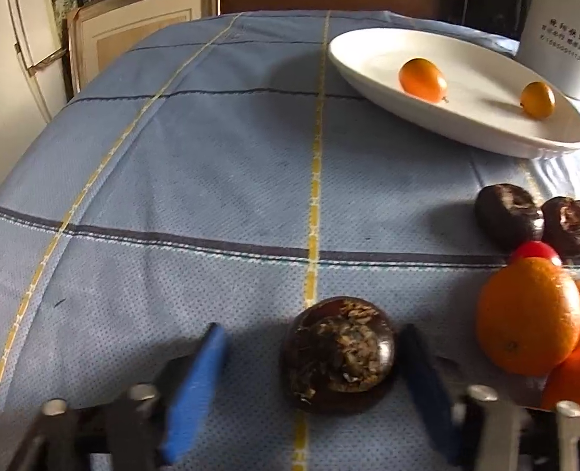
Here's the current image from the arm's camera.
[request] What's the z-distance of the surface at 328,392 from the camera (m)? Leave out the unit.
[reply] 0.089
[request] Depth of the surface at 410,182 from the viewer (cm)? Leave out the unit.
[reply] 18.1
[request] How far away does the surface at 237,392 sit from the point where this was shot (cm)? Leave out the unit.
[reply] 11.0
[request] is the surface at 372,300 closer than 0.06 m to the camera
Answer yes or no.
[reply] No
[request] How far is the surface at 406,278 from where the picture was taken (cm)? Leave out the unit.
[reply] 14.0
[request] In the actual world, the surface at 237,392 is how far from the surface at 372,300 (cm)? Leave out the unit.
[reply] 6.8
